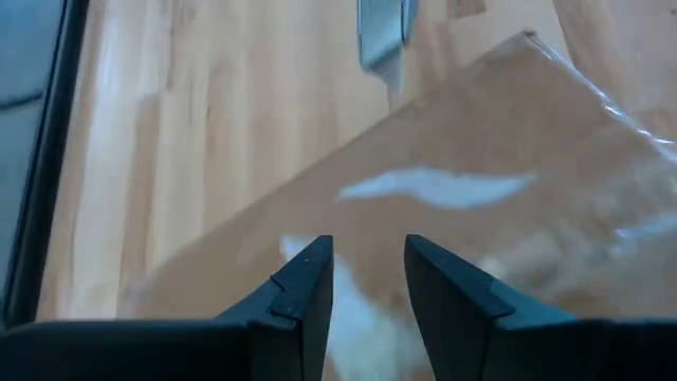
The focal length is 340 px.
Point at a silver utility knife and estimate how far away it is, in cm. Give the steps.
Position in the image: (384, 33)
Edges: (359, 45), (405, 45)
Apparent size = 405 - 359 = 46 px
Real size ≈ 4.1 cm
Distance from the camera = focal length × real size / apparent size = 340 × 4.1 / 46 = 30.3 cm
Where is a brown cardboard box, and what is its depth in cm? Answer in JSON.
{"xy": [509, 168], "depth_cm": 23.7}
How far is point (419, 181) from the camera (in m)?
0.255
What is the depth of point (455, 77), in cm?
26.6
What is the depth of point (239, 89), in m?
0.330
